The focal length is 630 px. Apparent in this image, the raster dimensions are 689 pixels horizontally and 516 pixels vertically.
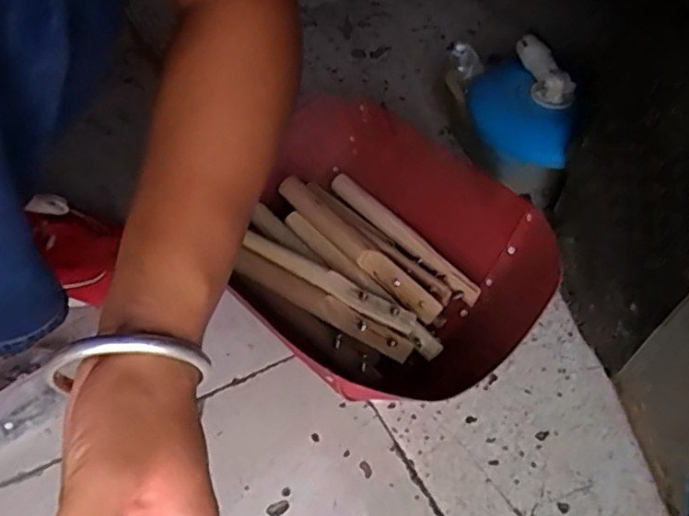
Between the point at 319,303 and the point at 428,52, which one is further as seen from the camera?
the point at 428,52

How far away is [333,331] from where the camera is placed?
1.550 ft

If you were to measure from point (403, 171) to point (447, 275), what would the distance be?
106mm

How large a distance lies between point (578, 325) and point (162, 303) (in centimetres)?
41.1

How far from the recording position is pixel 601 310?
0.53 m

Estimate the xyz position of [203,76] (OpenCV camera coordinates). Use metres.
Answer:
(-0.073, -0.093, 0.321)

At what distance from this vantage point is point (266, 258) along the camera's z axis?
1.642ft

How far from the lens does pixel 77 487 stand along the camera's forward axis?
0.716 feet

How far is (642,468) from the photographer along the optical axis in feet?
1.55

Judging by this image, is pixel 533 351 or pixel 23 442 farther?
pixel 533 351

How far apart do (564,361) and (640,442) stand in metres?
0.09

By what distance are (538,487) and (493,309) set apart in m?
0.14

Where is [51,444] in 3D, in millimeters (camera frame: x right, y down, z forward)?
(-213, 135, 460)

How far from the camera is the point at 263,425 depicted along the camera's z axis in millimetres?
473

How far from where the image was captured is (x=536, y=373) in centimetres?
52.6

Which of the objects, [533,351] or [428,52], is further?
[428,52]

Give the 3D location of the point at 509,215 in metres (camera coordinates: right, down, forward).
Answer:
(0.139, -0.036, 0.525)

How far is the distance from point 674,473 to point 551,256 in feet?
0.57

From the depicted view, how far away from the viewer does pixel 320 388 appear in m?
0.50

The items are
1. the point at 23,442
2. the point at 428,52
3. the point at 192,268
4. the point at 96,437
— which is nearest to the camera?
the point at 96,437

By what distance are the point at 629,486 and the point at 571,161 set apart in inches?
10.87

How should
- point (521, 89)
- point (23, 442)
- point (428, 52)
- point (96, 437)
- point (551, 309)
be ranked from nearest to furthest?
point (96, 437) < point (23, 442) < point (551, 309) < point (521, 89) < point (428, 52)

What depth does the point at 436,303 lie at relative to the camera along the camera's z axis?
50.7 cm
